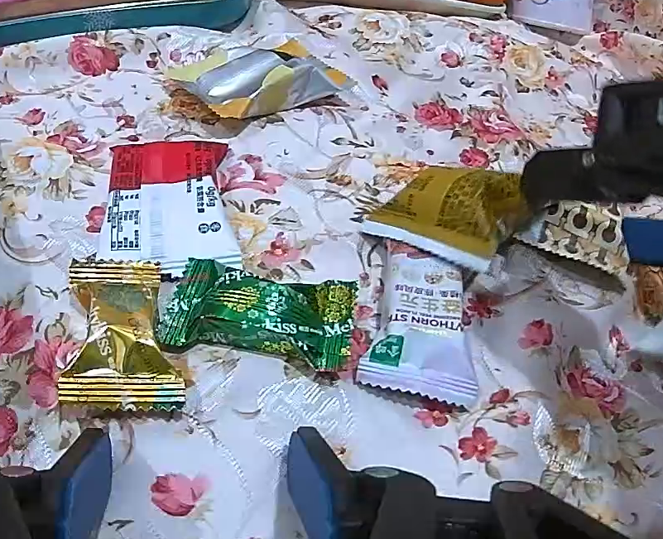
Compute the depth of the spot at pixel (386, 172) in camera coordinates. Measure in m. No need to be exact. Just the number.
0.25
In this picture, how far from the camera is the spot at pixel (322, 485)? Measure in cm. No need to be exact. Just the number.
11
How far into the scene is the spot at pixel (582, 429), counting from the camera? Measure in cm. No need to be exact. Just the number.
19
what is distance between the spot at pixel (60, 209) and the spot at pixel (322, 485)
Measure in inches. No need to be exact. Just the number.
6
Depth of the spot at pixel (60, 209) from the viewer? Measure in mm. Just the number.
215
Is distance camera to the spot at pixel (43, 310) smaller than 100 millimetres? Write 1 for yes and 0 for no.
0
